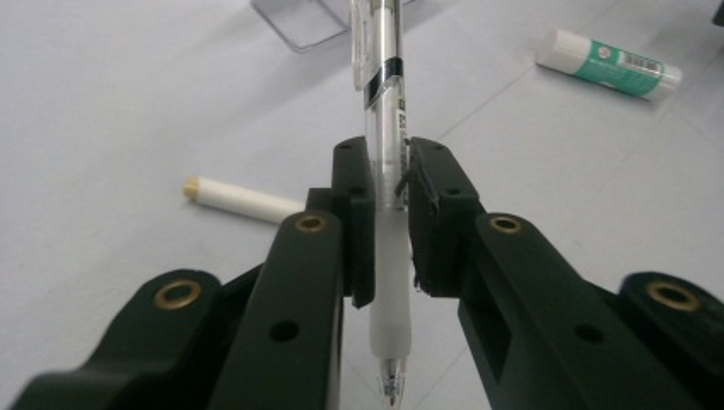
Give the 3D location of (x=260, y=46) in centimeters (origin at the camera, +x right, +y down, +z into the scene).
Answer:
(-6.3, -10.0, 23.3)

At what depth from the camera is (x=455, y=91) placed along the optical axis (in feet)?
0.807

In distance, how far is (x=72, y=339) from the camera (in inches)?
5.99

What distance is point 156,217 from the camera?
0.179 m

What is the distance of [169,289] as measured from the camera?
64 millimetres

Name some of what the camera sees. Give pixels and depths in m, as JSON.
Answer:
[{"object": "pen", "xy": [381, 128], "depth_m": 0.097}]

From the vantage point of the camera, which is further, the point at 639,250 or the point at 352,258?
the point at 639,250

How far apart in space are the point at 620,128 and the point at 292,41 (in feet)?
0.772

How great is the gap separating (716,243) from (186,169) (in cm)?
32.2

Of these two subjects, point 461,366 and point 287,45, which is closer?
point 461,366

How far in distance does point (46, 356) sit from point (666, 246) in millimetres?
326

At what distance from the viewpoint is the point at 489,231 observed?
7.6 cm

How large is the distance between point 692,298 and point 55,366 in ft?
0.668

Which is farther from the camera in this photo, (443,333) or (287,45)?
(287,45)

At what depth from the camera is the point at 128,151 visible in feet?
0.624

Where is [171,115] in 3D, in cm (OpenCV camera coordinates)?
(-10.4, -4.9, 20.2)

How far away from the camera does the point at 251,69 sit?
22.4cm

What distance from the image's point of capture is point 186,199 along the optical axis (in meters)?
0.186
